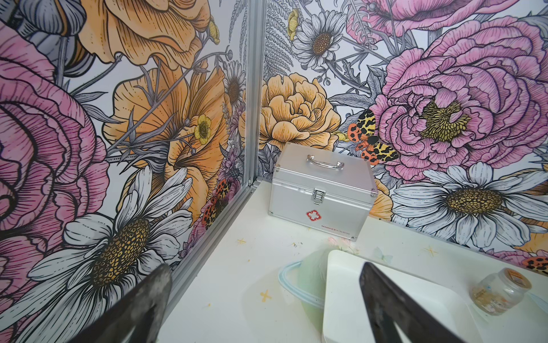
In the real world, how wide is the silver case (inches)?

9.8

